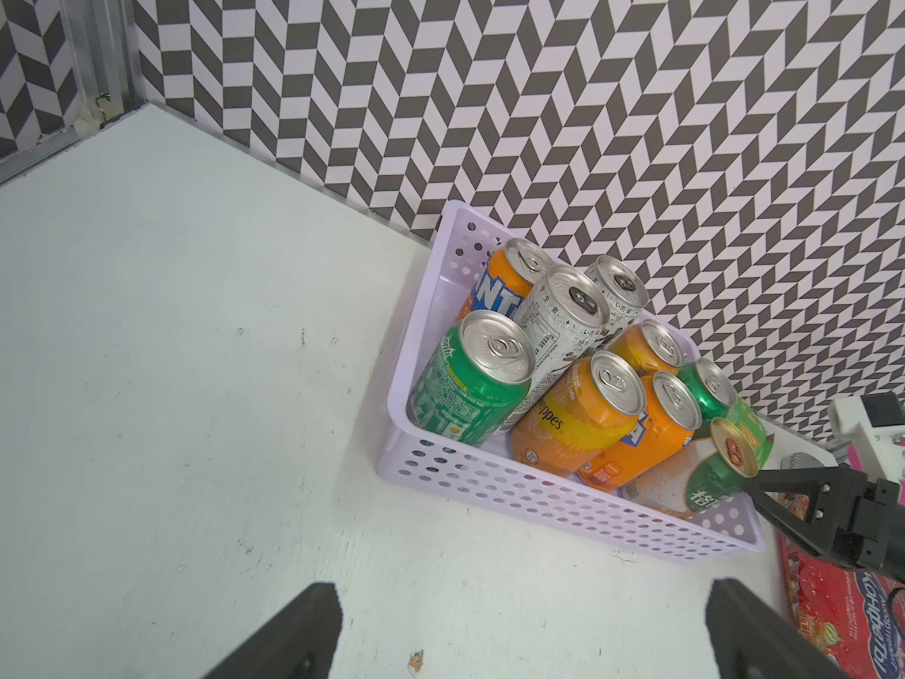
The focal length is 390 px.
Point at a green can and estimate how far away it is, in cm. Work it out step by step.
Position in the image: (470, 387)
Opposite edges: (432, 354), (518, 404)
Apparent size = sqrt((518 - 432)^2 + (404 - 354)^2) = 99 px
Actual size: about 6.6 cm
Distance from the camera = focal length * actual size / apparent size = 390 * 6.6 / 99 = 26.0 cm
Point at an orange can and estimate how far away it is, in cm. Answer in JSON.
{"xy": [589, 409], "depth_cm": 29.4}
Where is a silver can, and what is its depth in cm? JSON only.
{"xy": [562, 315], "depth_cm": 27.3}
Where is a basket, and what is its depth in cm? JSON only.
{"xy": [428, 462], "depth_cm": 26.3}
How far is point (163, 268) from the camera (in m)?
0.289
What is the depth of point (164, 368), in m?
0.253
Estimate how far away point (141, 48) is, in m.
0.343
